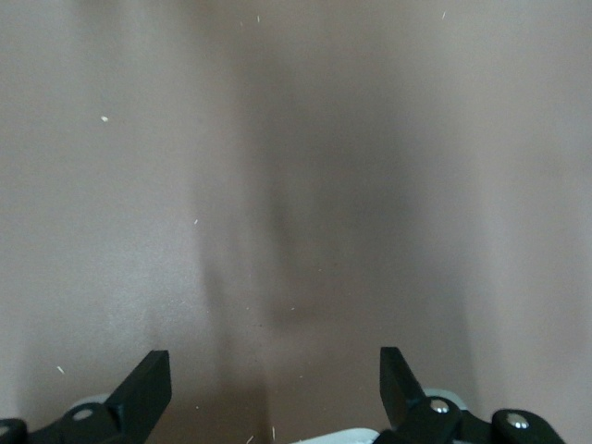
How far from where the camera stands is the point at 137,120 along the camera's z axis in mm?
277

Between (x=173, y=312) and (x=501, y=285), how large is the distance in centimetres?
29.0

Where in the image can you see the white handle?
(344,436)

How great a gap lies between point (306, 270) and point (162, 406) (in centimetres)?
17.1

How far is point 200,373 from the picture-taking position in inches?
10.98

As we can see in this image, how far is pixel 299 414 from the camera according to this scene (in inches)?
11.50

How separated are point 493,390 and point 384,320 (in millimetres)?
126

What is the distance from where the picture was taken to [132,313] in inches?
10.69

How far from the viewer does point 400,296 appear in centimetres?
31.2

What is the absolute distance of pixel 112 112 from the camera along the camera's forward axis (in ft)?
0.90

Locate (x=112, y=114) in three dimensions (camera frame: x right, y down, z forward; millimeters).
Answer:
(-143, -86, 274)

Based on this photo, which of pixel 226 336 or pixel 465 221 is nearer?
pixel 226 336

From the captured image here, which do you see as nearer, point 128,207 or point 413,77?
point 128,207

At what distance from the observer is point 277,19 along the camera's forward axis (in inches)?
11.79

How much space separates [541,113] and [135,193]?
1.235 ft

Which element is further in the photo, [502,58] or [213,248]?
[502,58]

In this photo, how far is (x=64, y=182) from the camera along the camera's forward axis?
0.873 ft

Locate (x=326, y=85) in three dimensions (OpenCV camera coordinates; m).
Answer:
(0.024, -0.120, 0.306)
